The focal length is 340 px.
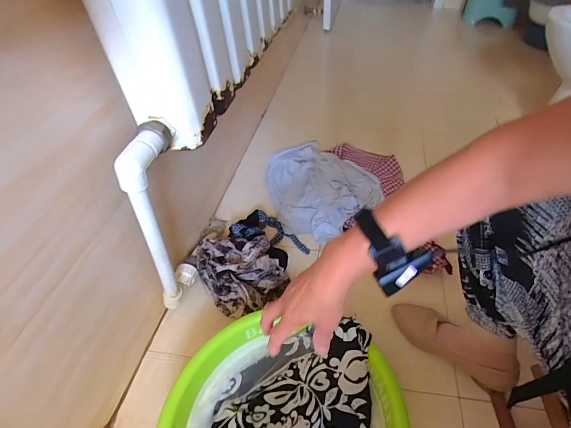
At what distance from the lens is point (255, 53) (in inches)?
29.06

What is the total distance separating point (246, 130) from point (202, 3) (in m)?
0.724

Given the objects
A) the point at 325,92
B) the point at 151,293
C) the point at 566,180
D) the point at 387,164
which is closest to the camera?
the point at 566,180

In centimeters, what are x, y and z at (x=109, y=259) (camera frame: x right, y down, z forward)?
(-28.4, 7.5, 58.6)

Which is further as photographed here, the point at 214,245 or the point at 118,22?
the point at 214,245

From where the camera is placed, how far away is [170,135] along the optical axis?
496 mm

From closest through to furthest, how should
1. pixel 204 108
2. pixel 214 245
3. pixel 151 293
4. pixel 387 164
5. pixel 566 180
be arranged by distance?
pixel 566 180 → pixel 204 108 → pixel 151 293 → pixel 214 245 → pixel 387 164

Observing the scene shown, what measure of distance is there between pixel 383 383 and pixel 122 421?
446 mm

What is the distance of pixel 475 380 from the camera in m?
0.580

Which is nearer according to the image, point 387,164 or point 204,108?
point 204,108

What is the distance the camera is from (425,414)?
22.74 inches

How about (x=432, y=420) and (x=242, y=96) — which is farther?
(x=242, y=96)

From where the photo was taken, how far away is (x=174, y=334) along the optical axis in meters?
0.708

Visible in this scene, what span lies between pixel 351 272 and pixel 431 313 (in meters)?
0.400

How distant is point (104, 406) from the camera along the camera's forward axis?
602 millimetres

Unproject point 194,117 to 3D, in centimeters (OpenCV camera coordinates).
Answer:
(-13.1, -14.2, 51.3)

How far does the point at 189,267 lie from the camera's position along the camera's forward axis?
0.746 metres

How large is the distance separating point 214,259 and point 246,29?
18.92 inches

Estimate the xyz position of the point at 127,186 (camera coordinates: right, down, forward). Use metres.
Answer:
(-0.203, -0.036, 0.465)

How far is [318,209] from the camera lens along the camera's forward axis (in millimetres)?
892

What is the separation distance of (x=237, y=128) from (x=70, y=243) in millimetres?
773

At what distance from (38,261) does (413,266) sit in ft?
1.524

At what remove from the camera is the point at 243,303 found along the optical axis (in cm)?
68.0
